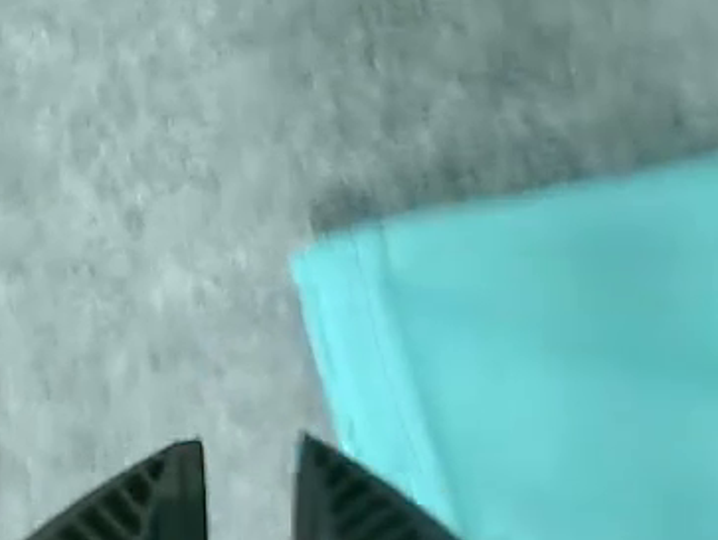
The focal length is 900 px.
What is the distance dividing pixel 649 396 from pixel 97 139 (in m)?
0.136

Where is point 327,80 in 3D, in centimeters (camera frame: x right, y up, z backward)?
(-0.7, 4.2, -20.4)

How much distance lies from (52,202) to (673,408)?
0.486 ft

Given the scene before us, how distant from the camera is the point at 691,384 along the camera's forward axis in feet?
0.671

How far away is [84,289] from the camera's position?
0.213 metres

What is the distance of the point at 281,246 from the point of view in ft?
0.705

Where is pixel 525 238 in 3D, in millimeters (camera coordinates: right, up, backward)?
(35, 7, -199)

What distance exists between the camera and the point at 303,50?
0.201 meters

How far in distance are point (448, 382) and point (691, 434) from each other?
0.175 feet

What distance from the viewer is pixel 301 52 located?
0.660 ft

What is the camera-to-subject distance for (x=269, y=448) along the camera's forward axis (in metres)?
0.225

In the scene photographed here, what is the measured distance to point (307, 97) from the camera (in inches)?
8.07

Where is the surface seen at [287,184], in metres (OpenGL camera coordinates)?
(-0.017, 0.020, -0.211)

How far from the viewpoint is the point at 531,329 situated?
0.201 m

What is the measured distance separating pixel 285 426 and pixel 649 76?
116 millimetres

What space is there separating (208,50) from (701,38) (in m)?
0.106

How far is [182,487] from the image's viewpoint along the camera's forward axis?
0.121 m

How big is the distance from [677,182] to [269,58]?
0.295ft
